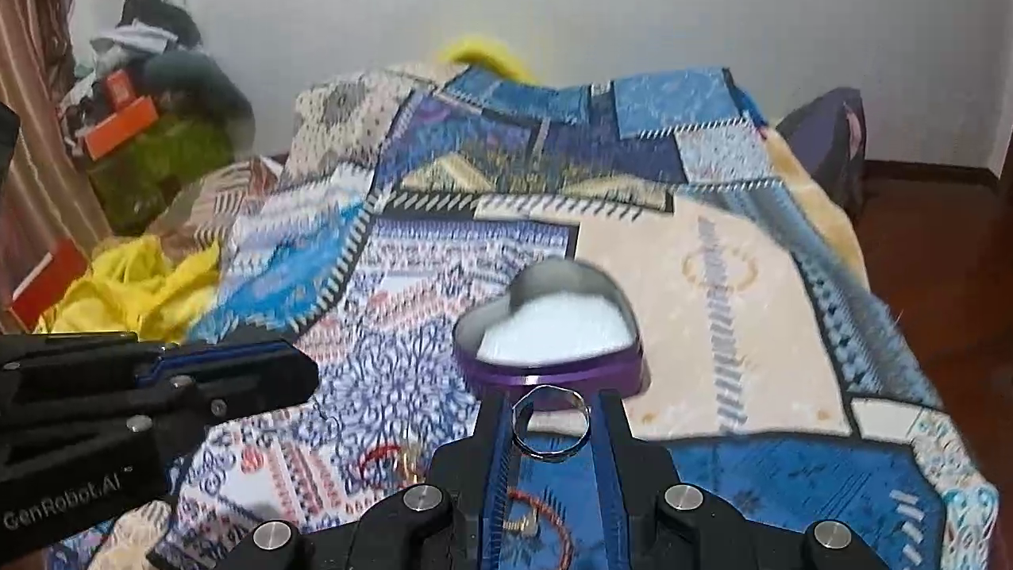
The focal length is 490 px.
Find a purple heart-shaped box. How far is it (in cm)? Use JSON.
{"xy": [622, 369], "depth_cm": 23.7}
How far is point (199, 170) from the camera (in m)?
1.423
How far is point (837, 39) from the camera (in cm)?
122.4
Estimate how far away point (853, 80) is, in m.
1.299
